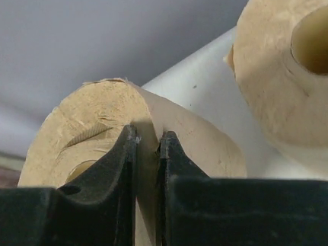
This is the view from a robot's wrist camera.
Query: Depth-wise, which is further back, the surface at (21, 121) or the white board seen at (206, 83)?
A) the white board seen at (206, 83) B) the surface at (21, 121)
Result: B)
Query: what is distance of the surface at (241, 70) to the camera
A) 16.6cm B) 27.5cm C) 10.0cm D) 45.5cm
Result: A)
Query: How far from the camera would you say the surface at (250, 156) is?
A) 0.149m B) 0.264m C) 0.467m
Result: B)
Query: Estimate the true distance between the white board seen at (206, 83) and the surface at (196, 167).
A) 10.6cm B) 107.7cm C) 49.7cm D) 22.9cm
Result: D)
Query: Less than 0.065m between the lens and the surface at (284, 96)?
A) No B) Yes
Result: A)
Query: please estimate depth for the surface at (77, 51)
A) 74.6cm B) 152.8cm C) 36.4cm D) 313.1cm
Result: C)
